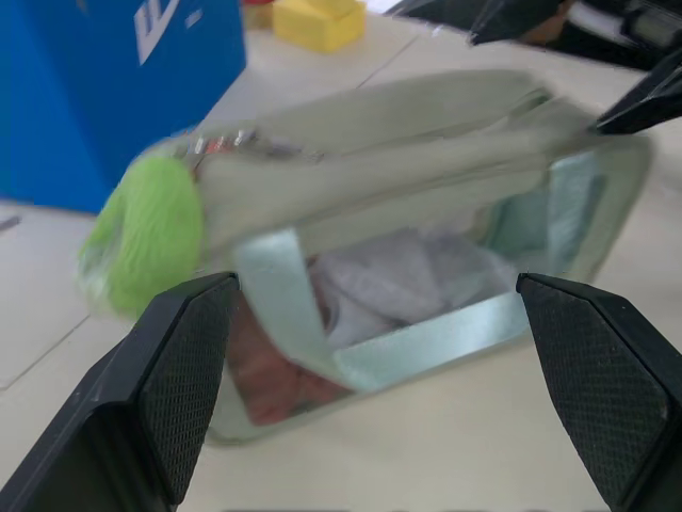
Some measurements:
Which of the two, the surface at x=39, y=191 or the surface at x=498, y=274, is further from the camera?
the surface at x=39, y=191
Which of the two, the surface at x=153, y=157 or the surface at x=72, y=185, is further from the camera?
the surface at x=72, y=185
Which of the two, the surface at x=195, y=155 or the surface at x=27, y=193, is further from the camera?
the surface at x=27, y=193
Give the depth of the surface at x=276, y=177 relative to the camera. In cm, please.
approx. 15.2 centimeters
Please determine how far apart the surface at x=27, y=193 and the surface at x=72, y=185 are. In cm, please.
approx. 5.4 centimeters
